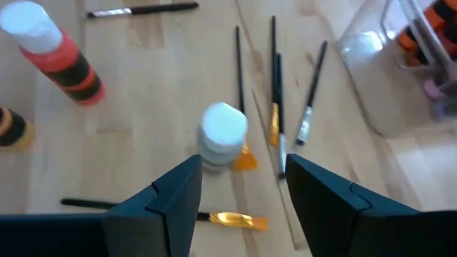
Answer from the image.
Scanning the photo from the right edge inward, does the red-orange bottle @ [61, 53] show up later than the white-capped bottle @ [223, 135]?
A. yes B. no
A
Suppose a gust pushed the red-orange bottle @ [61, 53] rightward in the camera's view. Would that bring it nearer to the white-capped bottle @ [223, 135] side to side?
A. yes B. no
A
